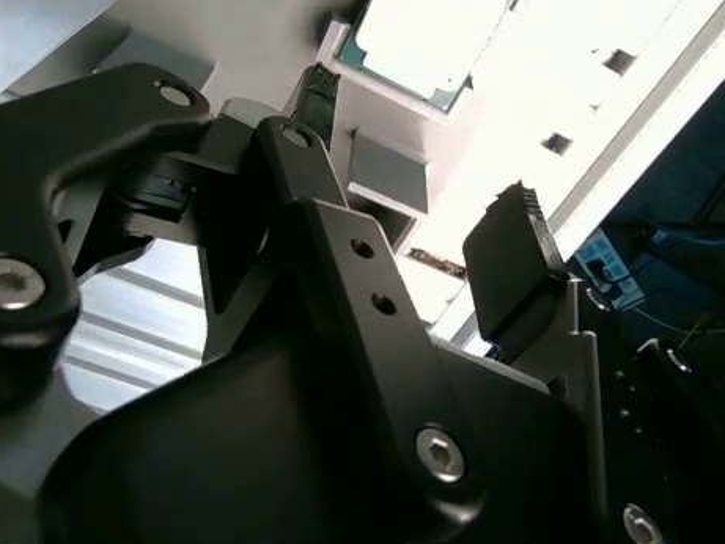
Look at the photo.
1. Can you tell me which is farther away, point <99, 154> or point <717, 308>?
Point <717, 308>.
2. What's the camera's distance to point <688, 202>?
47.8 inches.
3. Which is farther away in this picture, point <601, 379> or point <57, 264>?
Point <601, 379>.
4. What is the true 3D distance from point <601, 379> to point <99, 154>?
3.3 inches.
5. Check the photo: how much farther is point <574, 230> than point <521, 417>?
7.9 inches.
